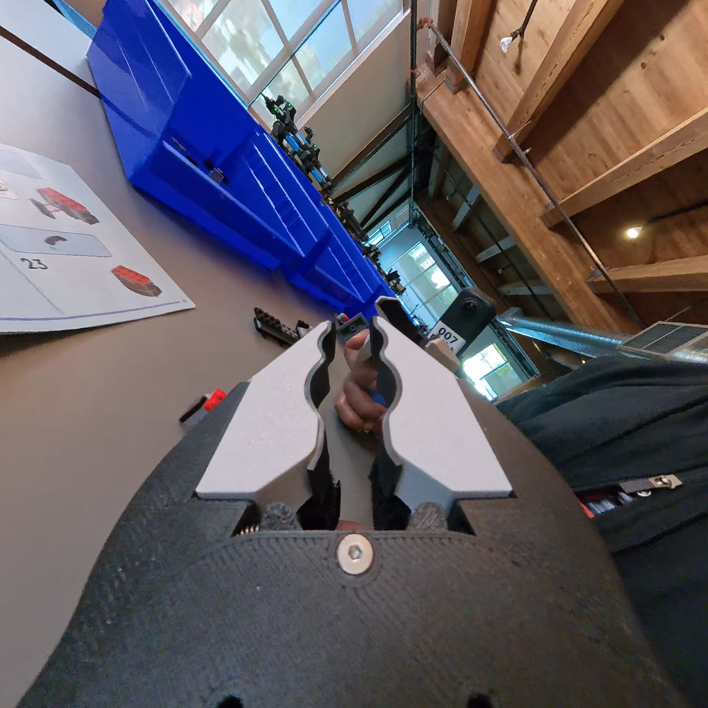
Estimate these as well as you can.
Q1. How far back from the lens is the point at (259, 286)?
A) 36.4 cm
B) 23.5 cm
A1. A) 36.4 cm

Q2. does the point at (327, 97) sit further than 230 cm away from the lens
A) No
B) Yes
A2. B) Yes

Q3. Find the real distance, not the image one, between the point at (259, 286) and the point at (688, 547).
A) 60.3 cm
B) 21.4 cm
C) 42.7 cm
D) 30.3 cm
A3. C) 42.7 cm

Q4. Please identify which of the point at (569, 24) and the point at (96, 378) is nearest the camera.
A) the point at (96, 378)
B) the point at (569, 24)
A4. A) the point at (96, 378)

Q5. So how far away from us is the point at (688, 547) in this picture?
A) 19.2 cm
B) 12.4 cm
A5. A) 19.2 cm

Q6. what is distance of the point at (647, 435) to the camera
A) 45.7 cm
B) 26.2 cm
C) 8.7 cm
D) 15.1 cm
A6. B) 26.2 cm

